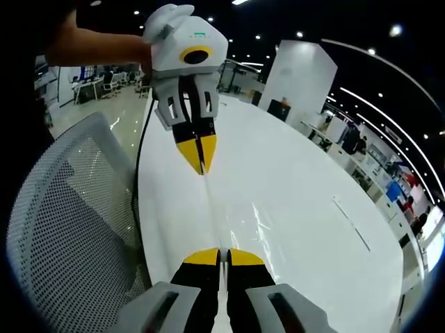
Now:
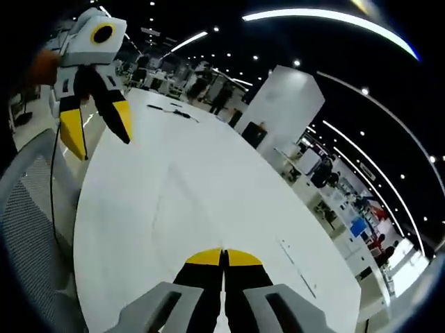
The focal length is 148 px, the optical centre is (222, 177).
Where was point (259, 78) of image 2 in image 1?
[268, 57]
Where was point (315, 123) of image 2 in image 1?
[333, 91]
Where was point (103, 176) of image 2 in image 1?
[159, 157]
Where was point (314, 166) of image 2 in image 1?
[342, 134]
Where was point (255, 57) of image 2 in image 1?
[258, 37]
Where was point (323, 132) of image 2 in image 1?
[343, 99]
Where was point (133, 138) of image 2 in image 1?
hidden
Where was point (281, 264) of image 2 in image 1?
[337, 218]
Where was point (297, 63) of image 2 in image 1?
[300, 34]
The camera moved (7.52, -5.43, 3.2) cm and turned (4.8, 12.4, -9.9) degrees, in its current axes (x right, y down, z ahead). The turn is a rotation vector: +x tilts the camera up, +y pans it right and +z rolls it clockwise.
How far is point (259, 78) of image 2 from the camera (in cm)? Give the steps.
In image 1: (268, 57)
Lens distortion: too large to triangulate
Depth ≈ 394.2 cm
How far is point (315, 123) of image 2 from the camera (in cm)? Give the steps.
In image 1: (333, 91)
Lens distortion: too large to triangulate
Depth ≈ 435.7 cm
